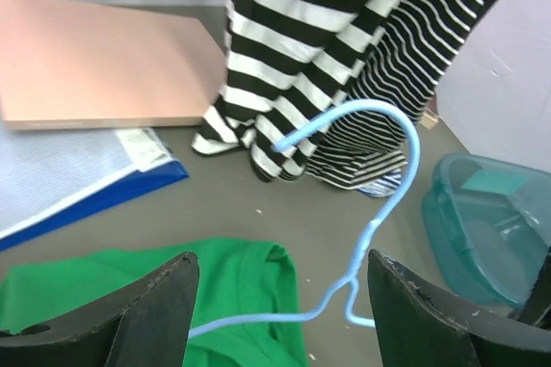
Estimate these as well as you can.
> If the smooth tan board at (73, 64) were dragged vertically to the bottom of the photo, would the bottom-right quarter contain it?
no
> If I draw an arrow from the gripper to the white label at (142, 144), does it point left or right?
left
